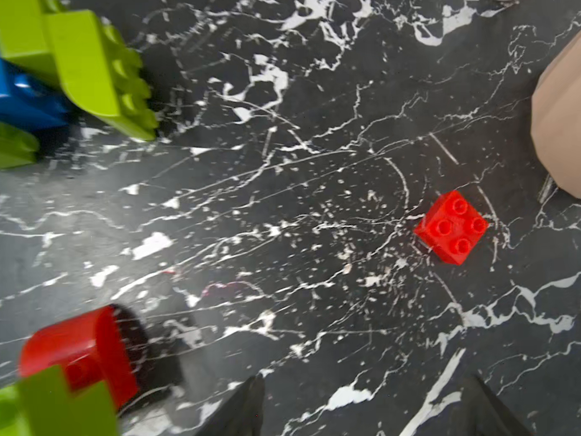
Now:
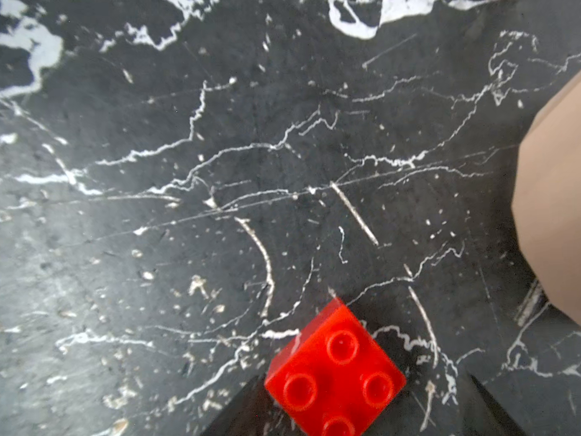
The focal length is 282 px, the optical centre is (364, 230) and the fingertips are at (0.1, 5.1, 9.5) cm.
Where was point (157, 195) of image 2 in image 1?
[345, 150]
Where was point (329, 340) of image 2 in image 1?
[453, 203]
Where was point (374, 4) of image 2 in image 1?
[439, 23]
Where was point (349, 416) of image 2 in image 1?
[467, 237]
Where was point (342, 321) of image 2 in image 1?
[456, 196]
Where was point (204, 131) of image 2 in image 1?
[362, 112]
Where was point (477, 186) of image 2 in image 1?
[509, 124]
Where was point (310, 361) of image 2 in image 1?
[446, 213]
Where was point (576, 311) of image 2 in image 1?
[575, 185]
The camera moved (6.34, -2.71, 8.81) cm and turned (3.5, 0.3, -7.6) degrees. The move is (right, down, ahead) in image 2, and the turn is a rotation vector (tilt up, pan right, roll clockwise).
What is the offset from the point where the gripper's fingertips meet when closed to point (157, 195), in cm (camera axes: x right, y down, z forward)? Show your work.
Same point in image 1: (345, 150)
Lens distortion: small
Corrected for the turn = (345, 150) rotated by (-3.5, -0.3, 7.6) degrees = (353, 166)
Disparity in x = 353 - 157 = 196 px
Pixels from centre = 353 - 364 = -11 px
Depth = (focal length · move right - pixels from centre · move ahead) / disparity = (282 · 6.34 - (-11) · 8.81) / 196 = (1787.88 - (-96.91)) / 196 = 1884.79 / 196 = 9.6 cm
Right of the camera = (x - centre x) · depth / focal length = (157 - 364) · 9.6 / 282 = -7.0 cm
Down from the camera = (y - centre y) · depth / focal length = (195 - 230) · 9.6 / 282 = -1.2 cm
From the fingertips = (right, down, depth) - fingertips = (-7.0, -1.2, 9.6) - (0.1, 5.1, 9.5) = (-7.1, -6.3, 0.1) cm
Between the fingers? no
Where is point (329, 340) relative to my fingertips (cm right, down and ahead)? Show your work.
Same point in image 1: (453, 203)
Lens distortion: small
Corrected for the turn = (453, 203) rotated by (-3.5, -0.3, 7.6) degrees = (453, 232)
Disparity in x = 453 - 329 = 124 px
Pixels from centre = 453 - 364 = 89 px
Depth = (focal length · move right - pixels from centre · move ahead) / disparity = (282 · 6.34 - 89 · 8.81) / 124 = (1787.88 - 784.09) / 124 = 1003.79 / 124 = 8.1 cm
Right of the camera ≈ -1.0 cm
Down from the camera ≈ 3.0 cm
From the fingertips = (right, down, depth) - fingertips = (-1.0, 3.0, 8.1) - (0.1, 5.1, 9.5) = (-1.1, -2.1, -1.4) cm
Between the fingers? no
